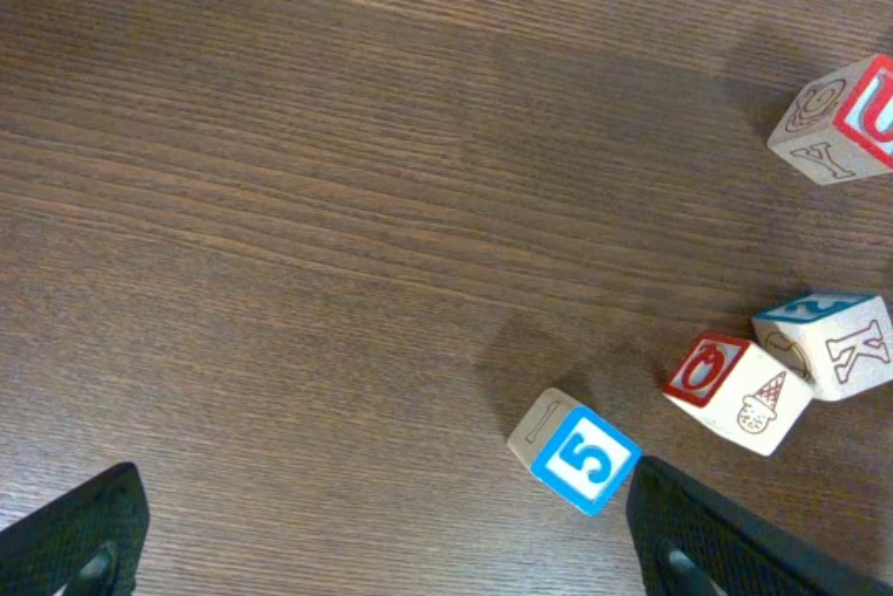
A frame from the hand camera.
Input: Give me the fingertip distance to the block at pixel 826,331.
Output: approximately 182 millimetres
